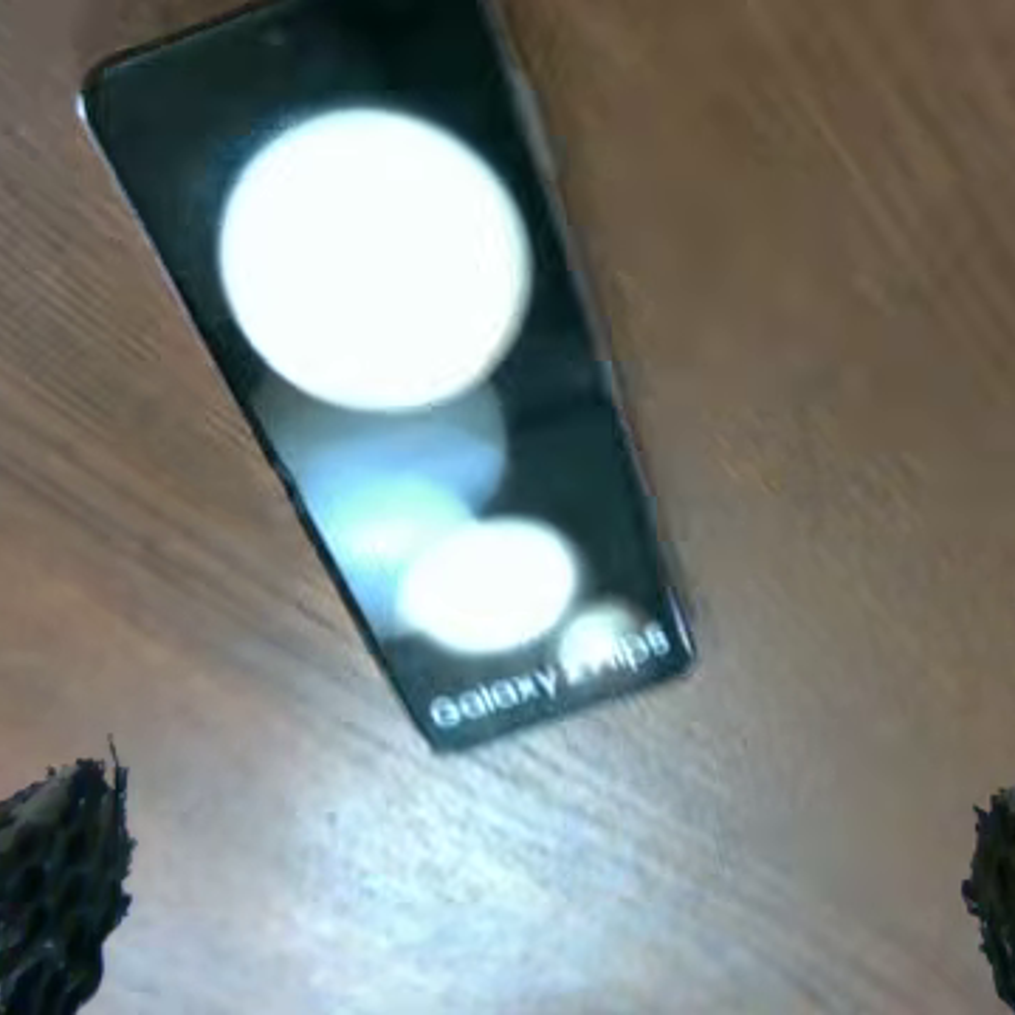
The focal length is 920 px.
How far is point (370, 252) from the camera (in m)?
0.163
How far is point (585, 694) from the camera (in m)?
0.218
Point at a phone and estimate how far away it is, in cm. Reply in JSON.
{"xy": [320, 136], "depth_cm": 15.3}
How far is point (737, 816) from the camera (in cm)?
25.6
